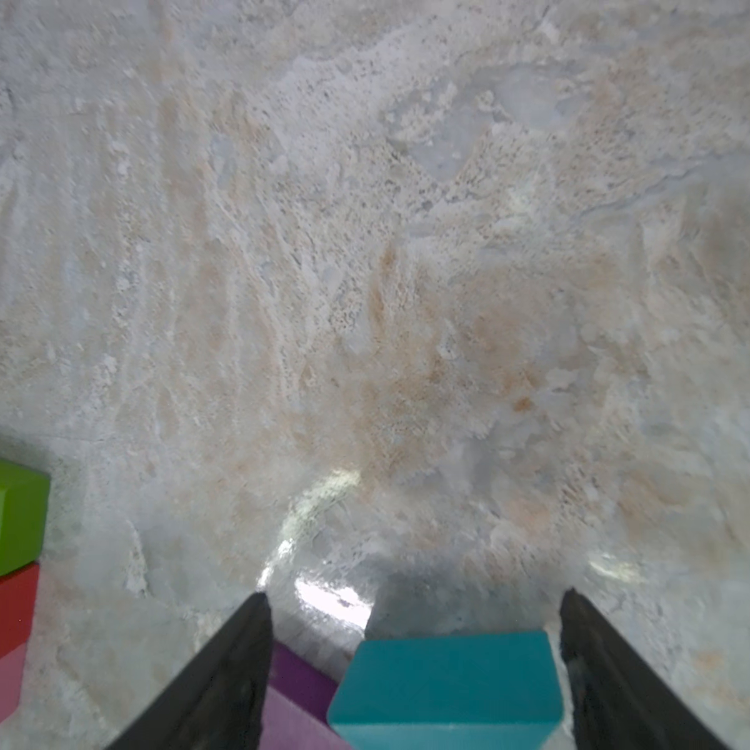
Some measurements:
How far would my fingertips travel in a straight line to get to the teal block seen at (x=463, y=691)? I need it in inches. 1.2 in away.
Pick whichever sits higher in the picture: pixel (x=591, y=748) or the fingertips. In the picture, the fingertips appear higher than pixel (x=591, y=748).
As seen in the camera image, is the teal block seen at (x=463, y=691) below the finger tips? Yes.
